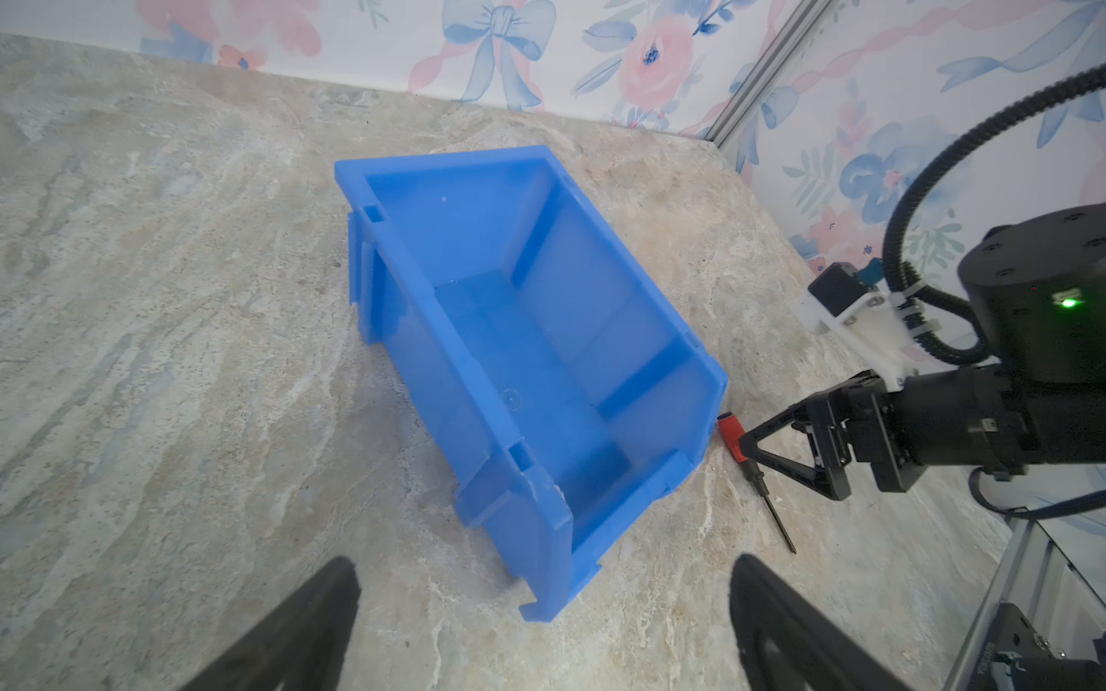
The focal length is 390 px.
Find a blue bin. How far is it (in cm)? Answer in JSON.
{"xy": [566, 384], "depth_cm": 33.0}
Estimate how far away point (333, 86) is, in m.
0.398
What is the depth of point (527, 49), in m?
0.492
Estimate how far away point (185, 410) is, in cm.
22.1
